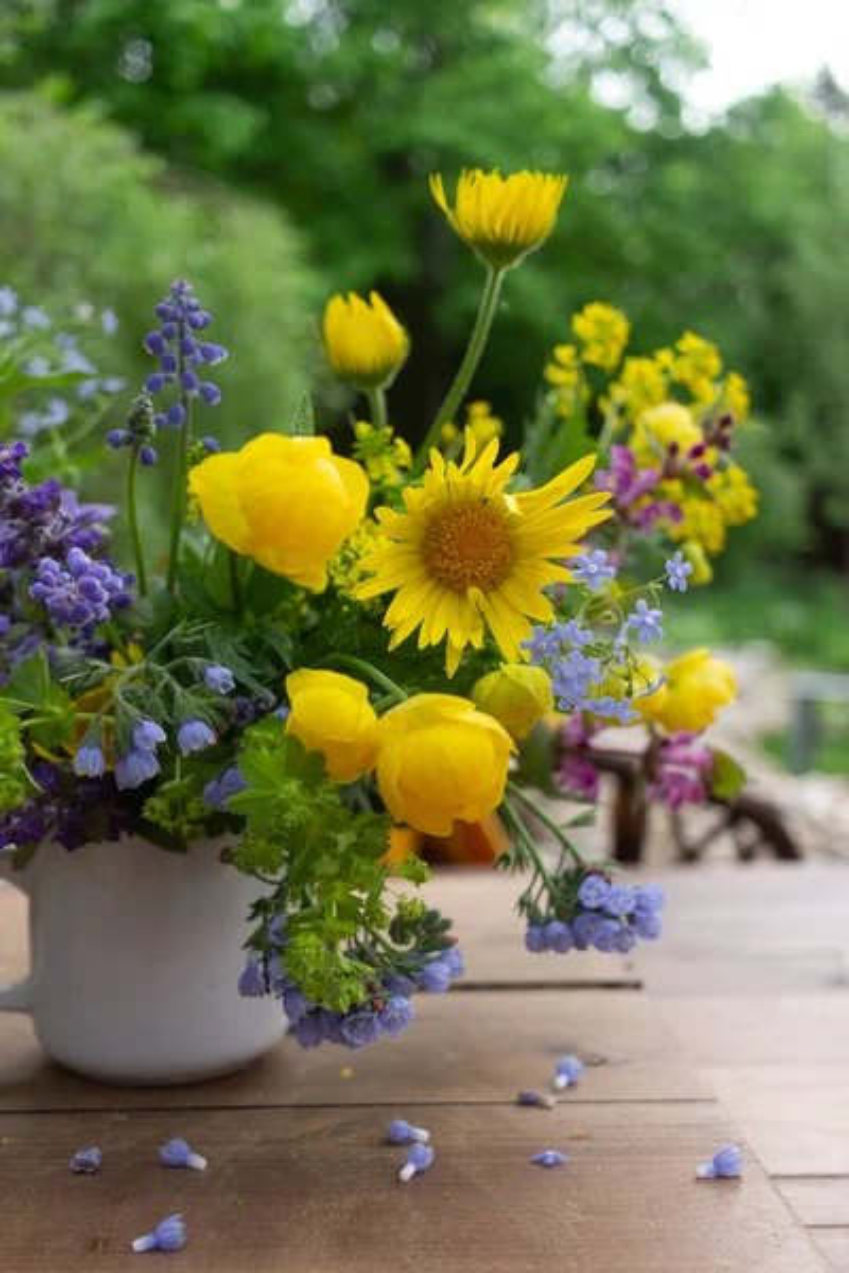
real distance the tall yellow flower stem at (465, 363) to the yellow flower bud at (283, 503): 89 mm
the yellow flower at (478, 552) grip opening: 61 mm
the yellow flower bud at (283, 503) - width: 38 mm
